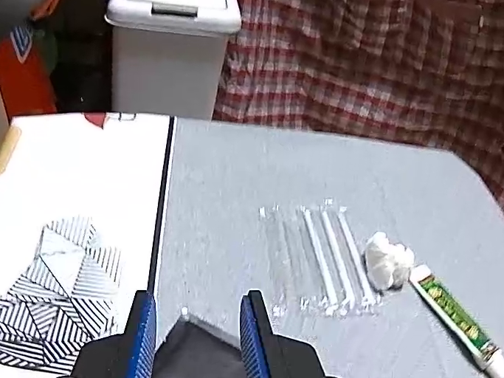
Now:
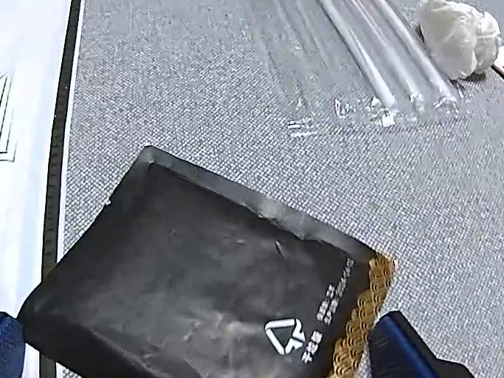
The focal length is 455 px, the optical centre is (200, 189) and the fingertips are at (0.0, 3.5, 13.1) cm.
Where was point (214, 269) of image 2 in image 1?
[219, 373]
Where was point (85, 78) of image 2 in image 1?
[165, 259]
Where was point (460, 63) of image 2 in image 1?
[382, 281]
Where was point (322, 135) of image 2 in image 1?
[290, 316]
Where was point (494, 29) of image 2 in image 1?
[409, 261]
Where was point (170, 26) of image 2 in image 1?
[216, 235]
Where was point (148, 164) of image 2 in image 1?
[186, 320]
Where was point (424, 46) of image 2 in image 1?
[364, 268]
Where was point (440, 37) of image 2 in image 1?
[373, 265]
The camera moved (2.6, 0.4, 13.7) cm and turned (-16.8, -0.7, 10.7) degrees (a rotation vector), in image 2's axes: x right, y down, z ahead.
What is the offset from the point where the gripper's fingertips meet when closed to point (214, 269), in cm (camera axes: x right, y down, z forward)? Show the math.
In image 1: (219, 373)
Lens distortion: too large to triangulate
Estimated depth ~ 12.4 cm
Right of the camera = (x - centre x) * depth / focal length = (214 - 200) * 12.4 / 455 = 0.4 cm
Down from the camera = (y - centre y) * depth / focal length = (269 - 189) * 12.4 / 455 = 2.2 cm
From the fingertips = (right, down, depth) - fingertips = (0.4, 2.2, 12.4) - (0.0, 3.5, 13.1) = (0.4, -1.3, -0.7) cm
Between the fingers? maybe
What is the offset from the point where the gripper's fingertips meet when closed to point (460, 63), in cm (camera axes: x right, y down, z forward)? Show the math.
In image 1: (382, 281)
Lens distortion: too large to triangulate
Estimated depth ~ 16.2 cm
Right of the camera ~ 10.8 cm
Down from the camera ~ -5.2 cm
From the fingertips = (right, down, depth) - fingertips = (10.8, -5.2, 16.2) - (0.0, 3.5, 13.1) = (10.8, -8.7, 3.1) cm
Between the fingers? no
